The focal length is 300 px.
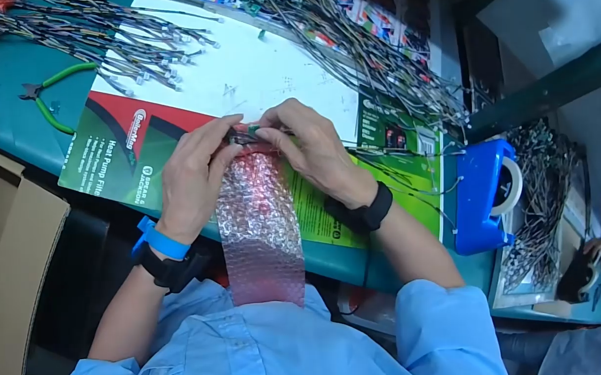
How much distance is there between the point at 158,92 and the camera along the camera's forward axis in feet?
1.16

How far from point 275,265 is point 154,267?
154 millimetres

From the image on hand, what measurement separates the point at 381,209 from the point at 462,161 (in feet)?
1.02

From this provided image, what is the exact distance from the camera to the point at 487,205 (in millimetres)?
467

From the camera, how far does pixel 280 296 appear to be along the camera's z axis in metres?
0.41

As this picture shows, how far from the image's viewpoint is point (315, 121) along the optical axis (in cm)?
31.6

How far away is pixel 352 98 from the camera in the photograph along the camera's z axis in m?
0.47

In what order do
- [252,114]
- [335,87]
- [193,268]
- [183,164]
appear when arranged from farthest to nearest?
1. [335,87]
2. [252,114]
3. [193,268]
4. [183,164]

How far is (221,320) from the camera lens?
33.2 cm

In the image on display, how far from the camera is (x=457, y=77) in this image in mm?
556

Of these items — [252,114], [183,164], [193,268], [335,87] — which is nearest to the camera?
[183,164]

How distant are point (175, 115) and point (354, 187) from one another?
240 mm

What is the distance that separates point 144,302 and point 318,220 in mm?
242

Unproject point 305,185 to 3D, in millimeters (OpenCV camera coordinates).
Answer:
(6, -3, 408)

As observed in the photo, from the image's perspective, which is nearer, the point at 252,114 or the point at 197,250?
the point at 197,250

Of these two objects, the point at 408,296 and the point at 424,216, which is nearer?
the point at 408,296

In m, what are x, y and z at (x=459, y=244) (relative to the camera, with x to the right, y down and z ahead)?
(0.299, 0.105, 0.499)

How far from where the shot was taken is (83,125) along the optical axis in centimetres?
30.5

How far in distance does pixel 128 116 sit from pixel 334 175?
0.27 meters

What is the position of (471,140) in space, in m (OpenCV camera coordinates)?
(0.338, -0.087, 0.517)

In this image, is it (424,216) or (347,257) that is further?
(424,216)

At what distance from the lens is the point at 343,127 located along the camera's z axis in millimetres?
452

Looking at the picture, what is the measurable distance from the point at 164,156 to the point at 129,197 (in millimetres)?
68
